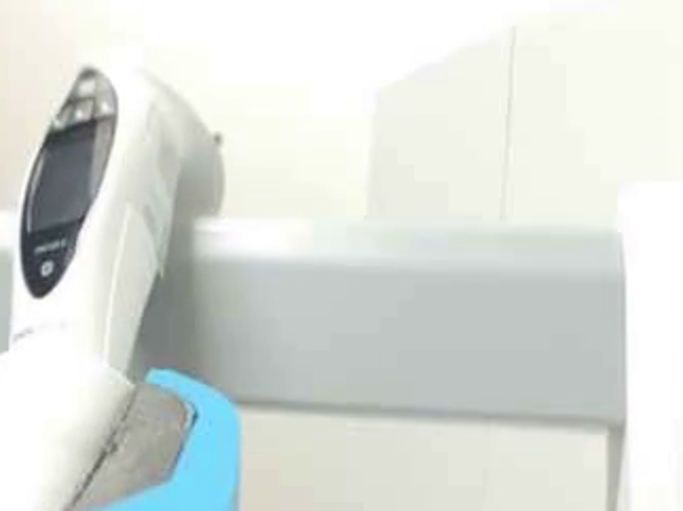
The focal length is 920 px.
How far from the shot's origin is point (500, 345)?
234 millimetres

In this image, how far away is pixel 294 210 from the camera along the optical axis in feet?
3.410

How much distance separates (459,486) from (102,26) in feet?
2.779

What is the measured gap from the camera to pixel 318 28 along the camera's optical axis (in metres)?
1.049

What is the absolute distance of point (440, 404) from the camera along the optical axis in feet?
0.767

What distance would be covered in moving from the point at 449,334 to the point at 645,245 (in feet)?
0.176

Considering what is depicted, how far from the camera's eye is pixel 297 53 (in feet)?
3.448

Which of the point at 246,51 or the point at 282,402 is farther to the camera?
the point at 246,51

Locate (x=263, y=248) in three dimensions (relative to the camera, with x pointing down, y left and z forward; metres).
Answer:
(-0.002, 0.021, 0.246)

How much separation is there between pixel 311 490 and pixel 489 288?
2.636 ft

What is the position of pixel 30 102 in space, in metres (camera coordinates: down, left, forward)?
(-0.179, 0.365, 1.093)

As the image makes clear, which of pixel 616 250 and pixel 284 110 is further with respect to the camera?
pixel 284 110

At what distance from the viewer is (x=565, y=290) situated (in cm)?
23.5

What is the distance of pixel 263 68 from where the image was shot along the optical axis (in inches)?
41.57

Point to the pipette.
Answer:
[121,167]

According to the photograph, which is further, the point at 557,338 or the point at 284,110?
the point at 284,110

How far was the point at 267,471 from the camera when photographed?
100.7 centimetres

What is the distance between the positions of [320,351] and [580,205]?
0.141m
